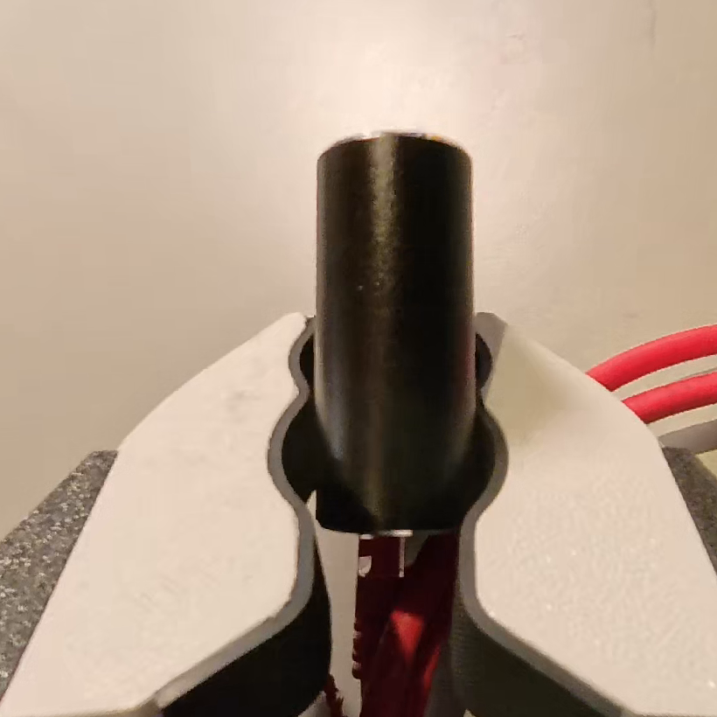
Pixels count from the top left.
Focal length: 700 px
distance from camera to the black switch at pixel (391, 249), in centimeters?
Approx. 8.8 cm

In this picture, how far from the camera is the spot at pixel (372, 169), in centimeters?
Approx. 8.9 cm

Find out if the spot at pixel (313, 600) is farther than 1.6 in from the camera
Yes

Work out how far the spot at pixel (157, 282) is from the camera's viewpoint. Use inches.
Approx. 8.4 in

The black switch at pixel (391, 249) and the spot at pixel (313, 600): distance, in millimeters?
Approx. 43 mm

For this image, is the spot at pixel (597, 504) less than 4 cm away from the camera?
No

